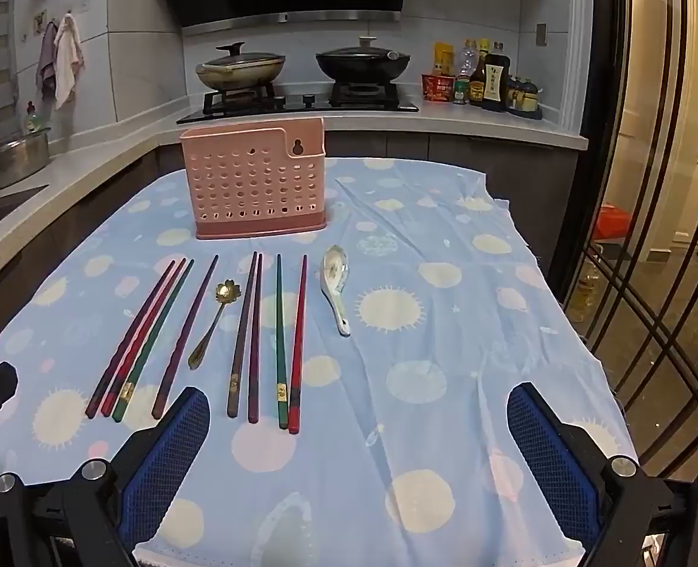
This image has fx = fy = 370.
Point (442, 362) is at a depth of 0.304 m.
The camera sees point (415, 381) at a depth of 0.288 m.
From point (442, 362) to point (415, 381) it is 0.033 m.
